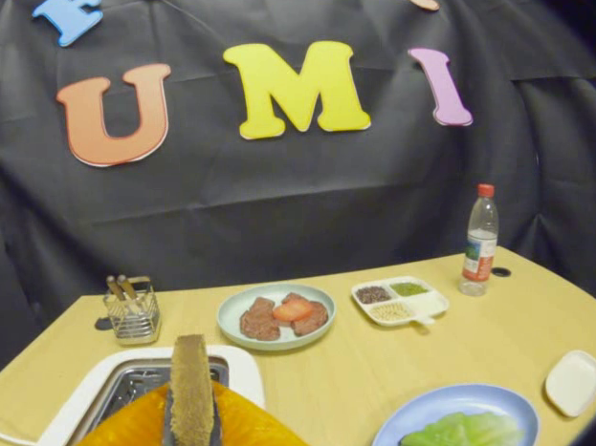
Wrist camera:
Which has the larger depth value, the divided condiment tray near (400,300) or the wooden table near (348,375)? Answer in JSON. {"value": "divided condiment tray"}
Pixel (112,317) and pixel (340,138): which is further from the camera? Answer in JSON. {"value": "pixel (340,138)"}
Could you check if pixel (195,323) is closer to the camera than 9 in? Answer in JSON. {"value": false}
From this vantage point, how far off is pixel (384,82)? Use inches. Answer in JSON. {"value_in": 31.6}
